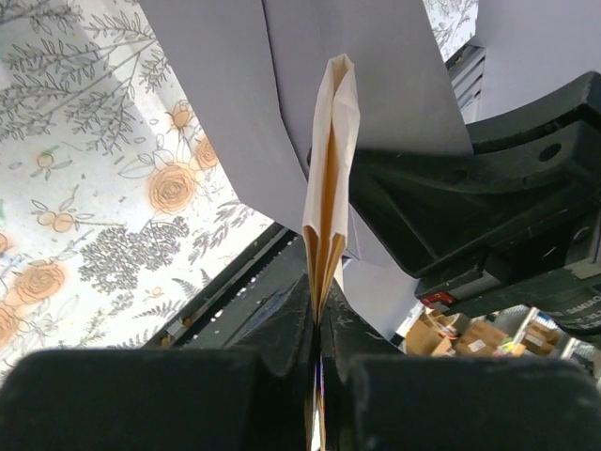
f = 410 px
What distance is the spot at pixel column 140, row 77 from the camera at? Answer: Maybe 25.9 centimeters.
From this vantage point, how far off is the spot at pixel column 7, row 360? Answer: The camera is 27.4 centimeters from the spot at pixel column 7, row 360.
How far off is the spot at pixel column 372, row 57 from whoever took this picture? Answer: The spot at pixel column 372, row 57 sits about 14.6 centimeters away.
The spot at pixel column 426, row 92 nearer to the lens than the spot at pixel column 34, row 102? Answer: yep
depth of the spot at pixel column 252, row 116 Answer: Maybe 20.7 centimeters.
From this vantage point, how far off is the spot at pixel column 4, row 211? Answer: Somewhere near 23.6 centimeters.
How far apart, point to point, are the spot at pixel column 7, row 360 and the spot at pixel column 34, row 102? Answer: It comes to 17.0 centimeters.
